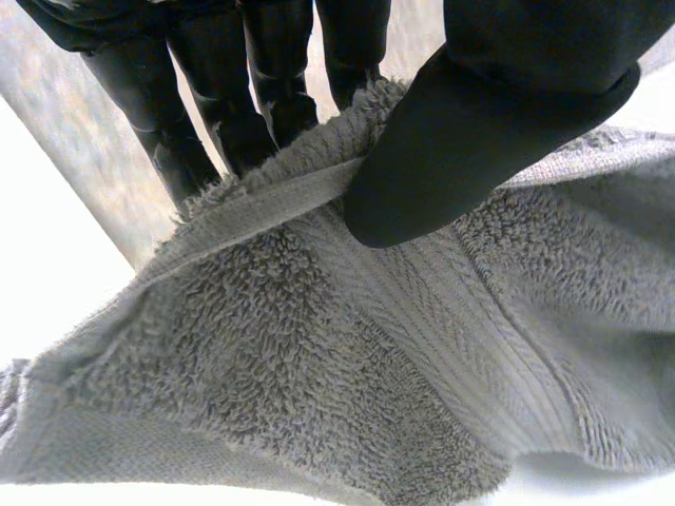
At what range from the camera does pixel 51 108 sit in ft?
2.01

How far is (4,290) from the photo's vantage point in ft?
1.91

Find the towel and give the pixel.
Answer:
[317, 359]

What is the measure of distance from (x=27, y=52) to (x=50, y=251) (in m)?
0.28

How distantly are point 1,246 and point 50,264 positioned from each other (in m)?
0.06

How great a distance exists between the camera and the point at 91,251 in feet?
2.12

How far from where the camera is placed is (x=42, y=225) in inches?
24.35

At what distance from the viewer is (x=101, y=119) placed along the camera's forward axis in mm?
628

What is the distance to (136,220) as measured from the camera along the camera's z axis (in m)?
0.69

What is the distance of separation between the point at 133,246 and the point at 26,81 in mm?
278

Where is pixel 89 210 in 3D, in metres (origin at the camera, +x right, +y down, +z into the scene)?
(-0.402, -0.075, 0.663)

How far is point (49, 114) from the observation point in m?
0.61

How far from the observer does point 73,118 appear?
62.1 cm

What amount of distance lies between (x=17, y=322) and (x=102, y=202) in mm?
213

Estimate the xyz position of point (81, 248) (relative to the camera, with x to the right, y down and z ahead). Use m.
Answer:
(-0.401, -0.013, 0.642)
